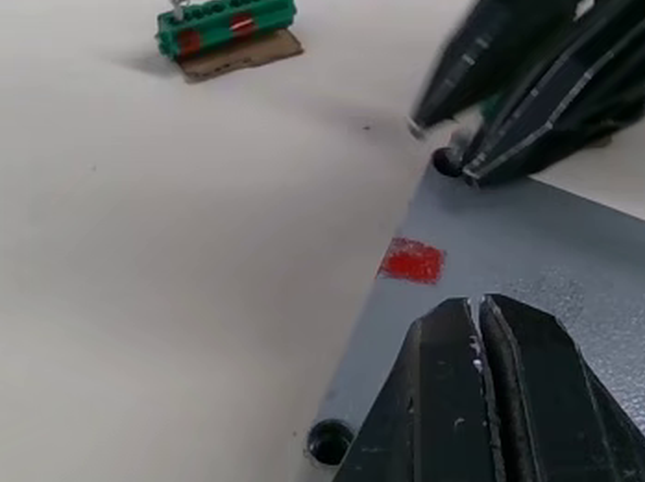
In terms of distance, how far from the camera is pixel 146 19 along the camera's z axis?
266 mm

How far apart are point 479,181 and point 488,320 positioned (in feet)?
0.210

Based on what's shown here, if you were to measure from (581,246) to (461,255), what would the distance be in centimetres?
2.5

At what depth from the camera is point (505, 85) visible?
15.1 cm

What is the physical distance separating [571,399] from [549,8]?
11.2cm

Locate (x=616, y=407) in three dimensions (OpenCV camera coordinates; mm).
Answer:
(28, 16, 66)

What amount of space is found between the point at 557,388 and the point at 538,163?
3.45 inches

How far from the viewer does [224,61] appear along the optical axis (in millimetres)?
251

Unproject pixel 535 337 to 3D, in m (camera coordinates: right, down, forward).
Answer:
(0.023, 0.010, 0.075)

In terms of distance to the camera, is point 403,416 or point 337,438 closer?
point 403,416

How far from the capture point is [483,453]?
6.2 cm

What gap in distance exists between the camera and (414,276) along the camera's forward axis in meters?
0.133

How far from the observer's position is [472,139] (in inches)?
5.81

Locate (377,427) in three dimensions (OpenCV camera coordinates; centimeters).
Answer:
(0.5, 1.8, 6.9)

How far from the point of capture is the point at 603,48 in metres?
0.143

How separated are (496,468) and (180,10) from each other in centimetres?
20.5

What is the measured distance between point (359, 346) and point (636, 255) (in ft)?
0.194

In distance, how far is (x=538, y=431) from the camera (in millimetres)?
63

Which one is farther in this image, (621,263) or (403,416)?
(621,263)

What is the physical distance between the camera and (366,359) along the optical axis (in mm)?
122
